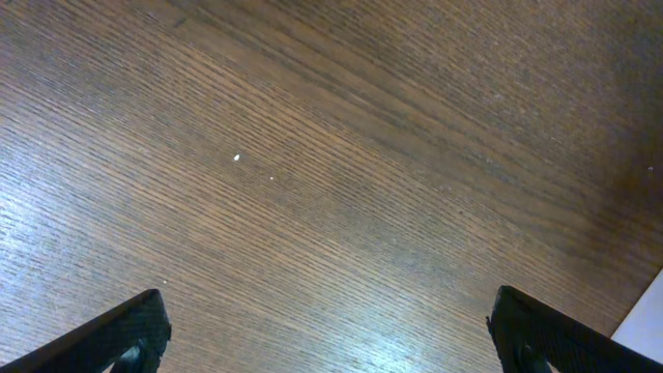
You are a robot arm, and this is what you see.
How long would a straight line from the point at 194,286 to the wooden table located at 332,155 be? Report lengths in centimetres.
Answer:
9.2 cm
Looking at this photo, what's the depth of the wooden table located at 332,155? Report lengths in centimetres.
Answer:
15.7 cm
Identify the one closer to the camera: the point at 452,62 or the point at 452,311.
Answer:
The point at 452,62
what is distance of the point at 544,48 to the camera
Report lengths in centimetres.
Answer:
15.7 cm
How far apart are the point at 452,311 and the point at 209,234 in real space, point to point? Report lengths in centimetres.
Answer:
13.2 cm
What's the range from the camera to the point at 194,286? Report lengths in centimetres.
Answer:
16.3 cm
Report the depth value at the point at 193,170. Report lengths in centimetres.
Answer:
15.2 cm
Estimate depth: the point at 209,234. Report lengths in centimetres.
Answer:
15.8 cm
